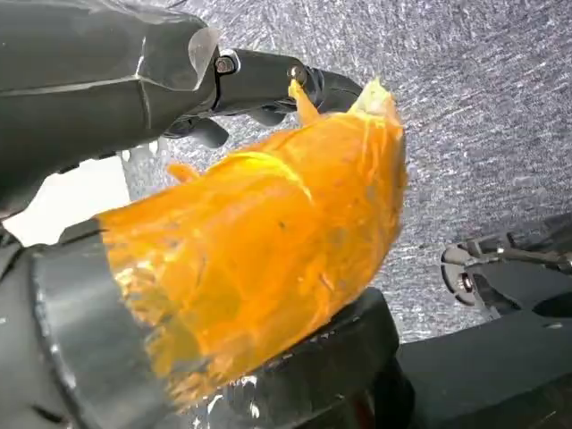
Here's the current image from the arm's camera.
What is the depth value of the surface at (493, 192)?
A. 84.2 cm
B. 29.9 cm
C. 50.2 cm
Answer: C
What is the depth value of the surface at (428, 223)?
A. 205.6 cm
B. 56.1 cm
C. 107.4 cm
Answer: B
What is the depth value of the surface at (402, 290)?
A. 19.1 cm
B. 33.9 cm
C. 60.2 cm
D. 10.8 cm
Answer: C
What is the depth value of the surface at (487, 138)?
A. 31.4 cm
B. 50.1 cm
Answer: B
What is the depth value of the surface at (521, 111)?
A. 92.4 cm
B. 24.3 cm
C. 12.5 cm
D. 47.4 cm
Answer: D
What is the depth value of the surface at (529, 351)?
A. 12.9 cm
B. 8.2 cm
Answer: A
